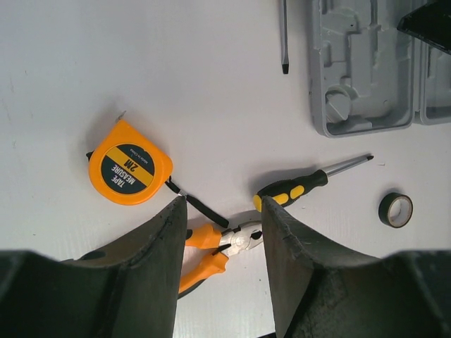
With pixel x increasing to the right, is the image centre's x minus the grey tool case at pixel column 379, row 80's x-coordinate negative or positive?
Negative.

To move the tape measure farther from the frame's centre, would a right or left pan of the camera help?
Right.

